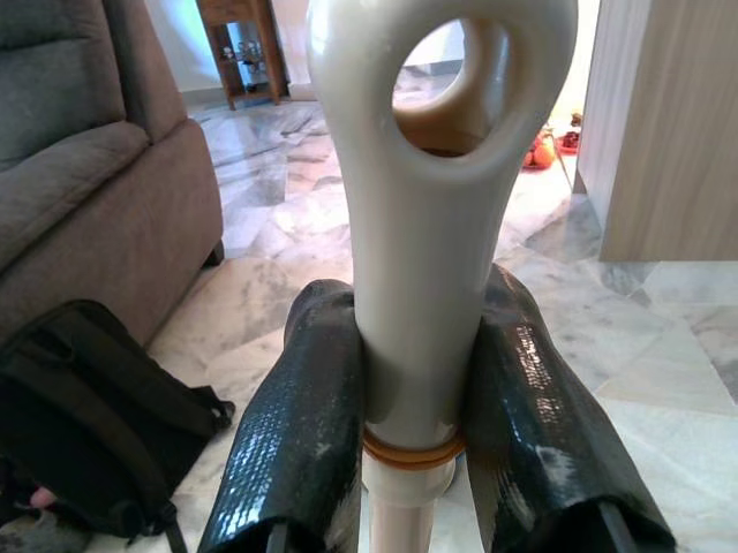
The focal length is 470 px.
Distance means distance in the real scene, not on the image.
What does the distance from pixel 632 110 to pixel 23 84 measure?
132.4 cm

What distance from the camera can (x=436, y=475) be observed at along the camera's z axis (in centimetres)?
9.8

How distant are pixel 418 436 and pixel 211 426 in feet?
3.40

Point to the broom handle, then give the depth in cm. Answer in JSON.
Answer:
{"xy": [421, 219], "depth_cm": 6.0}

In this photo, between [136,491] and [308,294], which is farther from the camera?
[136,491]

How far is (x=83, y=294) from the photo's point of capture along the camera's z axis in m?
0.92

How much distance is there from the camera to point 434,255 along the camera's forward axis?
63mm

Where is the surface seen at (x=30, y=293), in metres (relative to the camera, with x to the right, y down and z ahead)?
(-0.605, 0.035, 0.827)

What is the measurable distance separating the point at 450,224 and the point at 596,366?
3.590 feet

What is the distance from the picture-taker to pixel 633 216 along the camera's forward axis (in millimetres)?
1194

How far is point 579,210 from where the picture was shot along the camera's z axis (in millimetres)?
1513

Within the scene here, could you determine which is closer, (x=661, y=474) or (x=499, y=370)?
(x=499, y=370)

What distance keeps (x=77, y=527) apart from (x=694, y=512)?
3.519 feet

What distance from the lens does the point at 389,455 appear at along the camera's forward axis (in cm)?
8.7

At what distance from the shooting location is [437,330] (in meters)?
0.07

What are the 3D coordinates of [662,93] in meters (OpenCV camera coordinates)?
(0.633, -0.392, 1.017)

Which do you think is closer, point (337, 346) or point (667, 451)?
point (337, 346)

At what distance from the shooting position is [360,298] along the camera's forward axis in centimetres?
7.2
